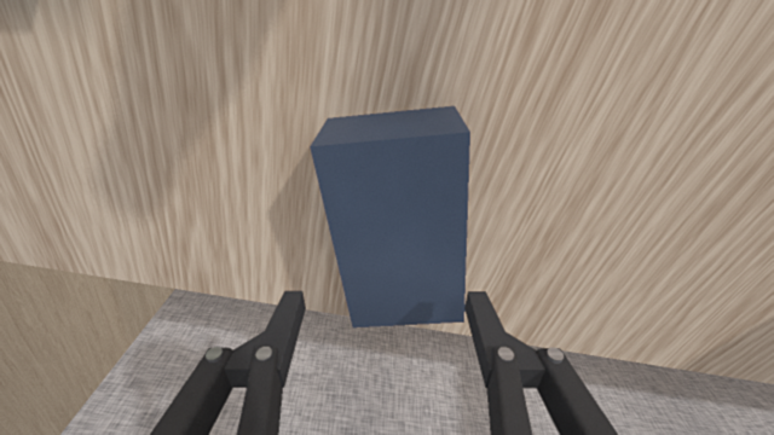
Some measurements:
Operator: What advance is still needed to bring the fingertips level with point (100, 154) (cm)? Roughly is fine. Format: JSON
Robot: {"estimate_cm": 6}
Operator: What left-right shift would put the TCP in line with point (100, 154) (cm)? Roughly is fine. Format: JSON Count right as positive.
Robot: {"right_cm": -13}
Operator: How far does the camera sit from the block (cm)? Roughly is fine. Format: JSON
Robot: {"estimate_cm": 13}
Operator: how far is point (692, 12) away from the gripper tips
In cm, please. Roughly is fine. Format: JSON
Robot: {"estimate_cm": 16}
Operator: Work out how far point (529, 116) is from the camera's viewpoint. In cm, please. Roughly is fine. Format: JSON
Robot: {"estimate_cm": 14}
